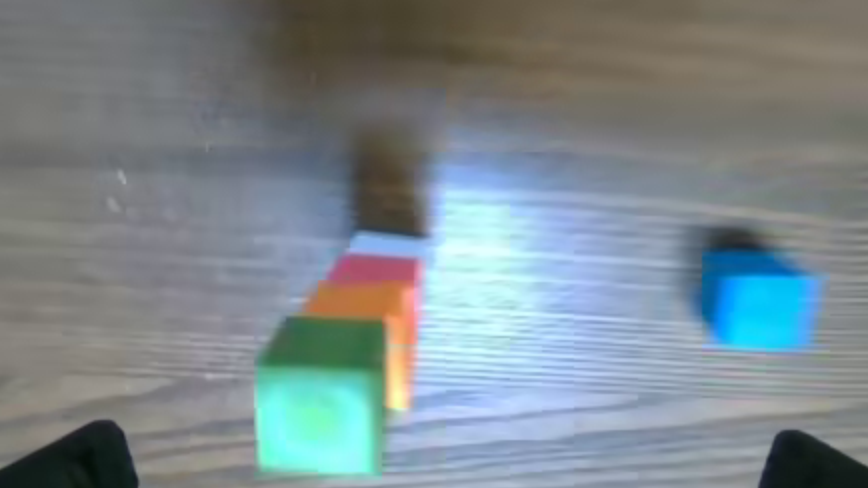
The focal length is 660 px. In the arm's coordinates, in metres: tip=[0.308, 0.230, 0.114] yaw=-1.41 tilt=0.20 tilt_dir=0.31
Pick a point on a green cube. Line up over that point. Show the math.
Green cube: at (323, 403)
Spot straight below the gripper: (461, 242)
Offset right in the image ≈ -0.024 m
Offset up in the image ≈ -0.002 m
Image right, in the arm's axes = (cos(yaw), sin(yaw)) = (cos(-1.41), sin(-1.41)) = (0.160, -0.987)
Image up, in the arm's axes = (-sin(yaw), cos(yaw)) = (0.987, 0.160)
Move = offset right × image right + offset up × image up = -0.024 × (0.160, -0.987) + (-0.002) × (0.987, 0.160) = (-0.006, 0.023) m
Target = tip + move = (0.308, 0.230) + (-0.006, 0.023) = (0.302, 0.253) m
Distance to move = √((-0.006)² + 0.023²) = 0.024 m
Lined up already (within 0.02 m)? 0.024 ≥ 0.02, so no
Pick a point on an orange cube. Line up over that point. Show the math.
Orange cube: at (357, 299)
Spot straight below the gripper: (461, 242)
Offset right in the image ≈ -0.025 m
Offset up in the image ≈ 0.004 m
Image right, in the arm's axes = (cos(yaw), sin(yaw)) = (cos(-1.41), sin(-1.41)) = (0.160, -0.987)
Image up, in the arm's axes = (-sin(yaw), cos(yaw)) = (0.987, 0.160)
Move = offset right × image right + offset up × image up = -0.025 × (0.160, -0.987) + 0.004 × (0.987, 0.160) = (0.000, 0.025) m
Target = tip + move = (0.308, 0.230) + (0.000, 0.025) = (0.308, 0.255) m
Distance to move = √(0.000² + 0.025²) = 0.025 m
Lined up already (within 0.02 m)? 0.025 ≥ 0.02, so no
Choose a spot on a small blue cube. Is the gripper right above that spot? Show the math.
Small blue cube: at (757, 303)
Spot straight below the gripper: (461, 242)
Offset right in the image ≈ 0.090 m
Offset up in the image ≈ -0.011 m
Image right, in the arm's axes = (cos(yaw), sin(yaw)) = (cos(-1.41), sin(-1.41)) = (0.160, -0.987)
Image up, in the arm's axes = (-sin(yaw), cos(yaw)) = (0.987, 0.160)
Move = offset right × image right + offset up × image up = 0.090 × (0.160, -0.987) + (-0.011) × (0.987, 0.160) = (0.004, -0.091) m
Target = tip + move = (0.308, 0.230) + (0.004, -0.091) = (0.312, 0.139) m
Distance to move = √(0.004² + (-0.091)²) = 0.091 m
Lined up (within 0.02 m)? 0.091 ≥ 0.02, so no
